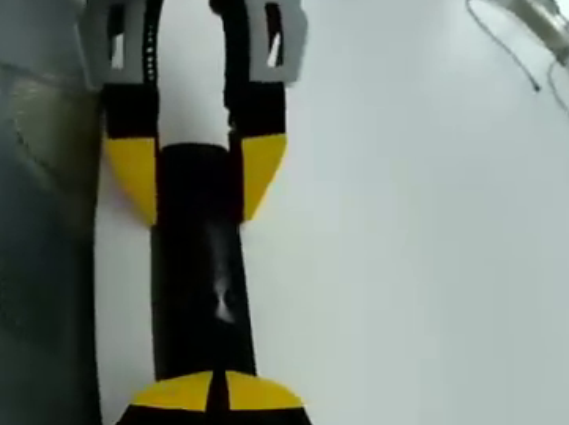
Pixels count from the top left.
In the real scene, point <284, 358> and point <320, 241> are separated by 6 cm, point to point.
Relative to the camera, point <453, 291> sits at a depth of 19 cm.
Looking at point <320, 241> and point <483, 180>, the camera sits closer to point <320, 241>.
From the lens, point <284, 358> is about 14 cm away.
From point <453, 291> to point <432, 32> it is 36 cm.
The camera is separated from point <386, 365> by 15 cm.
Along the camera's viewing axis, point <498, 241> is 22 cm out.
